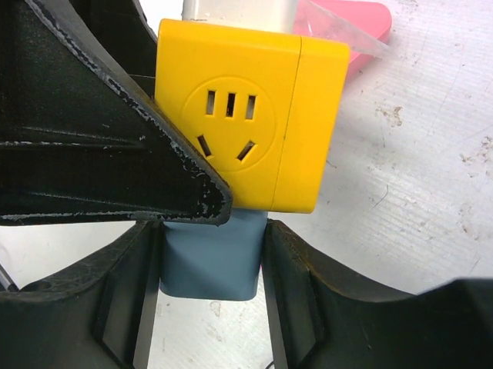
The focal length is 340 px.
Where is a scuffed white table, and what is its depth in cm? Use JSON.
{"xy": [449, 192], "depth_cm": 22.3}
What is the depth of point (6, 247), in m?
0.429
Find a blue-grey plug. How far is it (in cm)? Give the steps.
Position in the image: (210, 257)
Edges: (164, 250), (260, 257)
Size in pixels = sqrt((260 - 164)**2 + (257 - 250)**2) = 96 px
True size ~ 3.7 cm
Depth = focal length * true size / size in pixels = 340 * 3.7 / 96 = 13.1 cm
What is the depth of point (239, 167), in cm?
11.0
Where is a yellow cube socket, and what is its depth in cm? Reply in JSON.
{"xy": [241, 115], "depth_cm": 10.4}
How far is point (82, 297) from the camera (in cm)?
6.3
